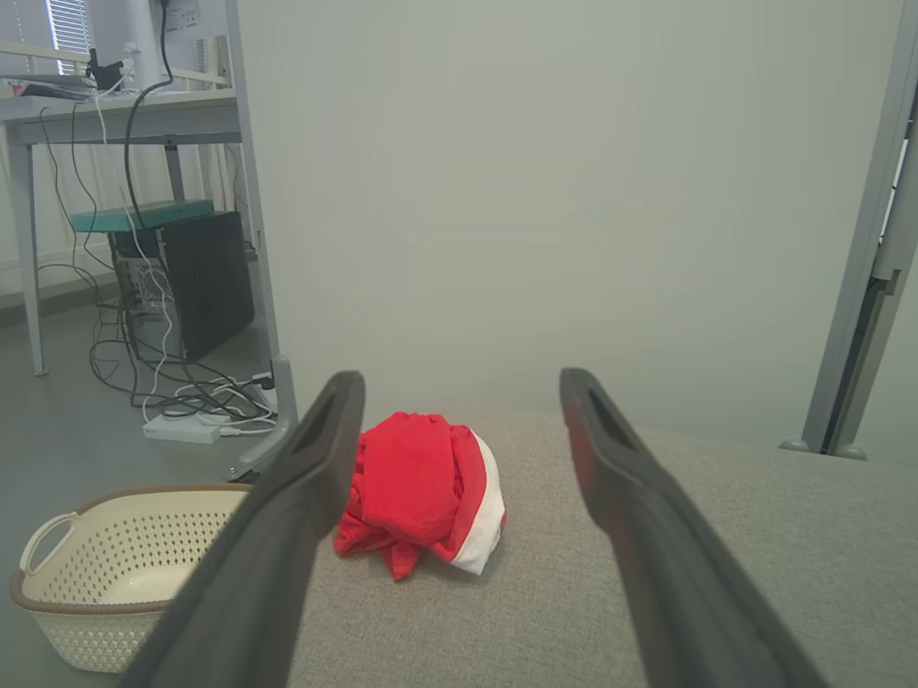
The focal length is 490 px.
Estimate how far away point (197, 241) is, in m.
1.60
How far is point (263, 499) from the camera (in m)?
0.07
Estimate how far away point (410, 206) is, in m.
0.83
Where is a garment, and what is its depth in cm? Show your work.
Location: (421, 492)
Opposite edges: (409, 575), (446, 421)
Apparent size = √((446 - 409)² + (575 - 421)²) = 158 px
Physical size ≈ 10.7 cm
Distance = focal length · physical size / apparent size = 490 · 10.7 / 158 = 33.2 cm
